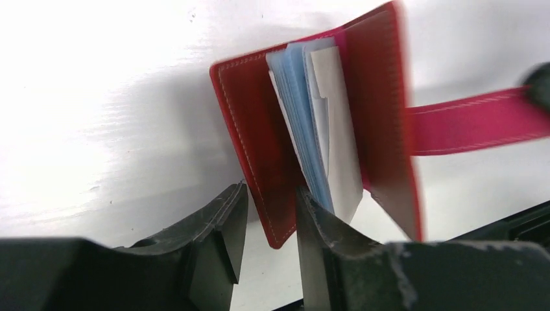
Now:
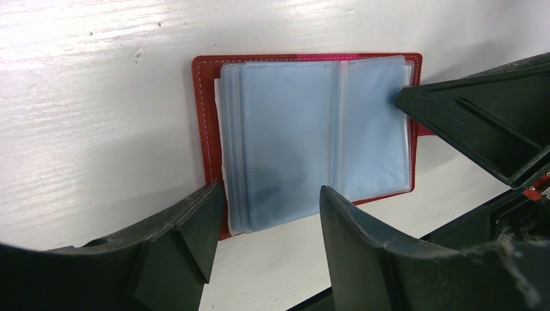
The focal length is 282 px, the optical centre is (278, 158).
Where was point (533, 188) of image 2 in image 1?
moved
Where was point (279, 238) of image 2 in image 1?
hidden
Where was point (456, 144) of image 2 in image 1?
moved
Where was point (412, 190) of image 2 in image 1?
hidden
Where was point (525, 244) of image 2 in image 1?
on the gripper
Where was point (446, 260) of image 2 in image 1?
on the gripper
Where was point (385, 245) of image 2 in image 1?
on the gripper
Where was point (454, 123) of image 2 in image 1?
moved
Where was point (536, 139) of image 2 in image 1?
out of view
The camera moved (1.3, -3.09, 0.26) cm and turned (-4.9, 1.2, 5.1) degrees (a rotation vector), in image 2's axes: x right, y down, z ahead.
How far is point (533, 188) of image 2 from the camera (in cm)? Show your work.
In image 1: it moved, so can't triangulate
Depth: about 14.7 cm
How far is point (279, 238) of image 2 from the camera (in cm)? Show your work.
In image 1: hidden, so can't triangulate
Depth: about 19.3 cm
